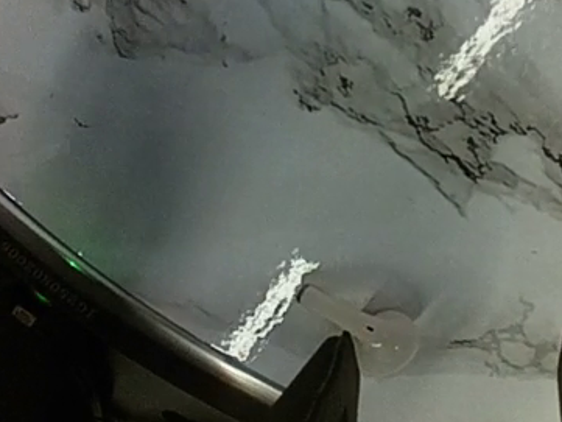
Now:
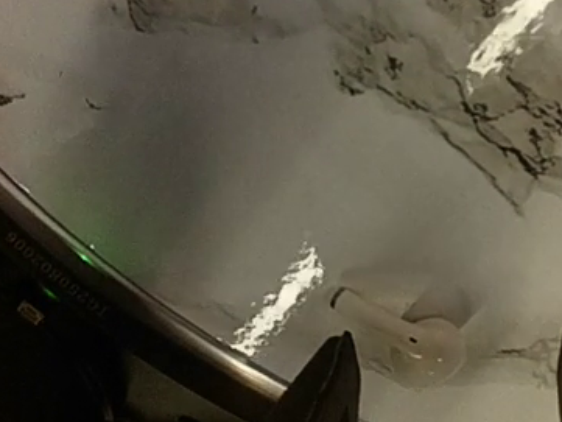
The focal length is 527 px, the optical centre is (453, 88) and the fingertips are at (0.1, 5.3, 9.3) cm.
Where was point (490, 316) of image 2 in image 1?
[442, 309]
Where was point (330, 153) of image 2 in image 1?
[293, 163]
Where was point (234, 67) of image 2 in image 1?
[207, 89]
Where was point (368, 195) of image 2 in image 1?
[327, 200]
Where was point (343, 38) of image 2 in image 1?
[301, 61]
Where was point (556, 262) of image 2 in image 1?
[499, 258]
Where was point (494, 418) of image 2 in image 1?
[451, 406]
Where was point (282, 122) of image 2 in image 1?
[250, 136]
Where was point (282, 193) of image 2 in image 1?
[252, 200]
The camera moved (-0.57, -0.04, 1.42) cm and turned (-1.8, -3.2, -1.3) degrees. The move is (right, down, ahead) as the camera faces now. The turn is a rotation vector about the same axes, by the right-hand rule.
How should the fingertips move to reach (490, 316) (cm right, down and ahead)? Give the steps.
Same point in image 1: (442, 309)
Lens distortion: large, but it has little effect on this depth
With the camera's turn undone = (442, 309) rotated by (1.8, 3.2, 1.3) degrees = (467, 290)
Parallax in y = 290 − 316 = -26 px
Pixels from centre = 290 − 88 = 202 px
Depth = (focal length × move down − pixels from centre × move ahead) / parallax = (527 × (-0.04) − 202 × 1.42) / (-26) = (-21.08 − 286.84) / (-26) = -307.92 / (-26) = 11.8 cm
Right of the camera ≈ 0.9 cm
Down from the camera ≈ 5.4 cm
Offset = (right, down, depth) − fingertips = (0.9, 5.4, 11.8) − (0.1, 5.3, 9.3) = (0.8, 0.1, 2.5) cm
Between the fingers? no
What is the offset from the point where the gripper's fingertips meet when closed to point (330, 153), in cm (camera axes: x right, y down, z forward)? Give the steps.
Same point in image 1: (293, 163)
Lens distortion: too large to triangulate
Estimated depth ≈ 10.3 cm
Right of the camera = (x − centre x) × depth / focal length = (330 − 453) × 10.3 / 527 = -2.4 cm
Down from the camera = (y − centre y) × depth / focal length = (153 − 88) × 10.3 / 527 = 1.3 cm
Offset = (right, down, depth) − fingertips = (-2.4, 1.3, 10.3) − (0.1, 5.3, 9.3) = (-2.5, -4.0, 1.0) cm
Between the fingers? no
